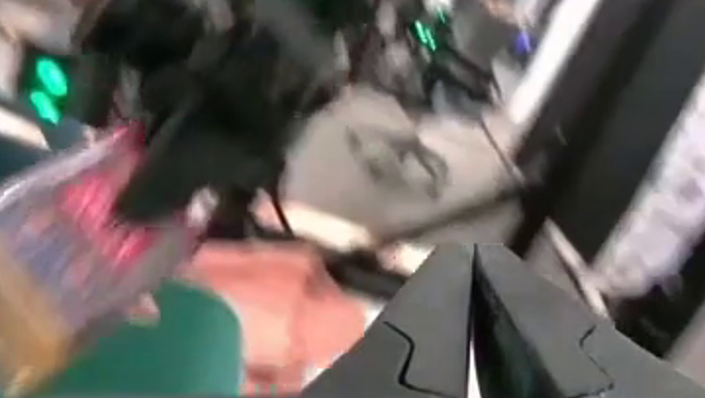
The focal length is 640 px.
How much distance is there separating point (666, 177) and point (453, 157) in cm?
163.6

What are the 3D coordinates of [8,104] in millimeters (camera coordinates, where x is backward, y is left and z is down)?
(-685, 353, -98)

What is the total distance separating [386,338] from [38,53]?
7.950 feet

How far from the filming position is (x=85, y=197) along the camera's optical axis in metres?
0.267

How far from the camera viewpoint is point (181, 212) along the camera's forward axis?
0.288m

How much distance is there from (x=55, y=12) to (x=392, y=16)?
9.132ft

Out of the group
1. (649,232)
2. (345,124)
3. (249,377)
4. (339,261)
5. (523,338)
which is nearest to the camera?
(523,338)

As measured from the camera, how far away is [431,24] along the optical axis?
1937mm

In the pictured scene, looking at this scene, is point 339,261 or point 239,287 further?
point 339,261

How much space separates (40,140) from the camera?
2.229 feet

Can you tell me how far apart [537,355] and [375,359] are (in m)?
0.017

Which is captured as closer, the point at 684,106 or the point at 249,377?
the point at 249,377

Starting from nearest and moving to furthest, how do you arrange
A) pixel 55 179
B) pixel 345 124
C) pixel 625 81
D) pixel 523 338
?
pixel 523 338, pixel 55 179, pixel 625 81, pixel 345 124

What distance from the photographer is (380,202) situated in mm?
3334

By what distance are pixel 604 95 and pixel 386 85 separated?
1331mm

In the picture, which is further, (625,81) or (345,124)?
(345,124)

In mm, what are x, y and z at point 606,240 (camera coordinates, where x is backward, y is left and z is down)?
(-3347, -1381, 224)

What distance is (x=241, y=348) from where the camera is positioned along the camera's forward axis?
47.3 cm

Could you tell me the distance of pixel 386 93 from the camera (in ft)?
6.662

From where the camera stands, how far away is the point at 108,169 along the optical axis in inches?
10.88

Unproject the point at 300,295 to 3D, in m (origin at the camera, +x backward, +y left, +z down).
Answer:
(-0.754, 0.058, 0.110)

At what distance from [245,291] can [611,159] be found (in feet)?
9.798

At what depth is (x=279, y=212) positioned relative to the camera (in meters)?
0.887
